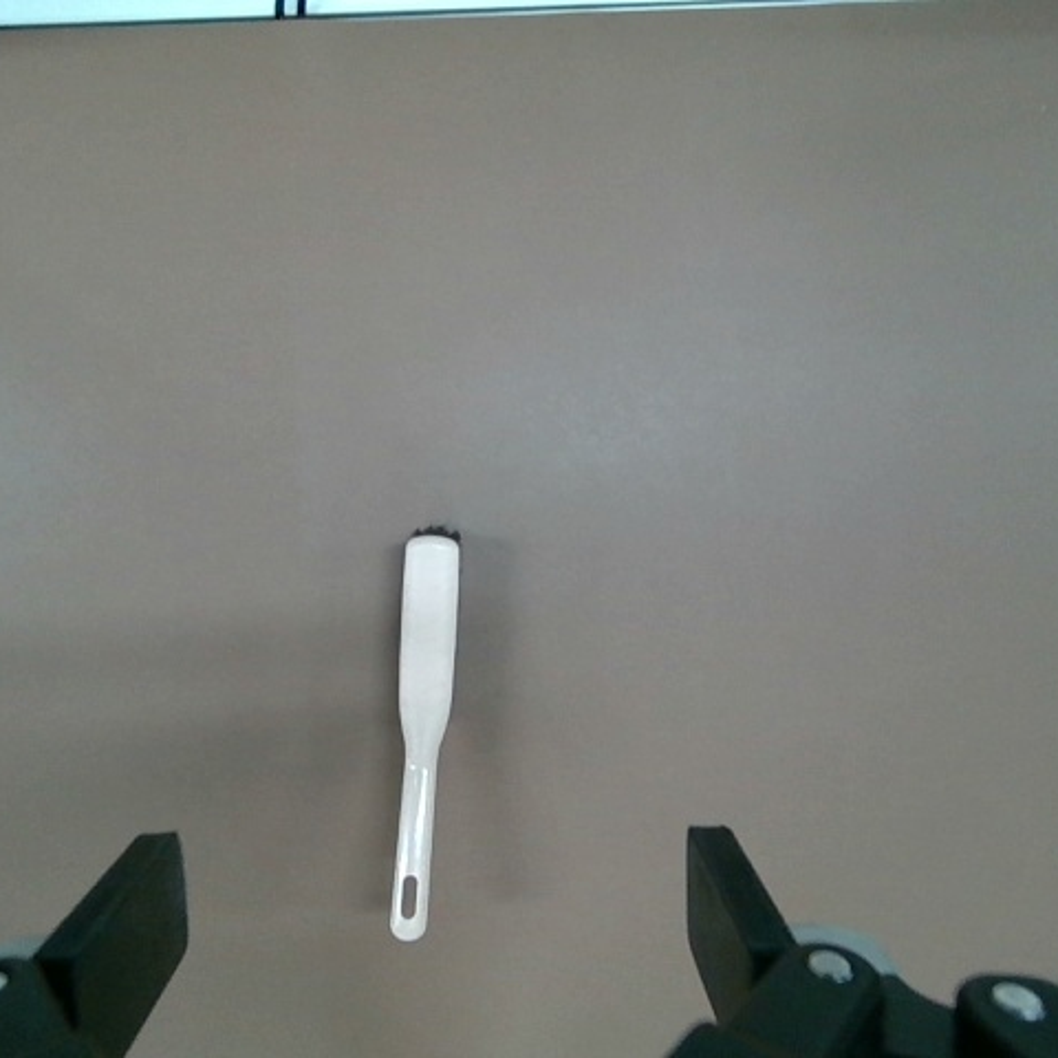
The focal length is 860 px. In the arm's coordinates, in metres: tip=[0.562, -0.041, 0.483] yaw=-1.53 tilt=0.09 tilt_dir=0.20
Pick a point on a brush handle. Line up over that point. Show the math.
Brush handle: pixel (422, 776)
Going straight down, the gripper lands at: (482, 593)
Gap right in the image ~ -0.043 m
Gap up in the image ~ -0.122 m
Image right, in the arm's axes = (cos(yaw), sin(yaw)) = (cos(-1.53), sin(-1.53)) = (0.041, -0.999)
Image up, in the arm's axes = (-sin(yaw), cos(yaw)) = (0.999, 0.041)
Move = gap right * image right + gap up * image up = -0.043 * (0.041, -0.999) + (-0.122) * (0.999, 0.041) = (-0.124, 0.038) m
New position = tip + move = (0.562, -0.041) + (-0.124, 0.038) = (0.438, -0.003) m
Length of the move = sqrt((-0.124)**2 + 0.038**2) = 0.130 m
Lined up before moving (within 0.02 m)? 0.130 >= 0.02, so no
